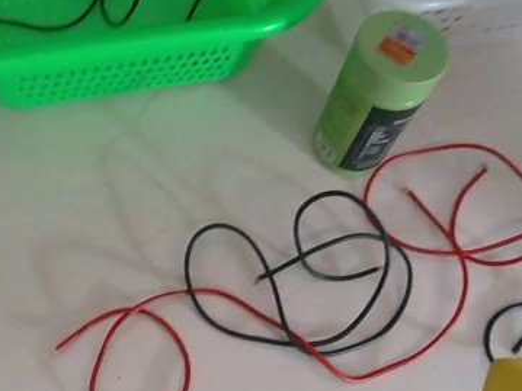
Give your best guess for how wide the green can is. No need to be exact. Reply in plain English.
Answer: Somewhere near 0.04 metres.
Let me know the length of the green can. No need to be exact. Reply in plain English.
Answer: around 0.11 metres
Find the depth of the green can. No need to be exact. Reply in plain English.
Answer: Somewhere near 0.29 metres.
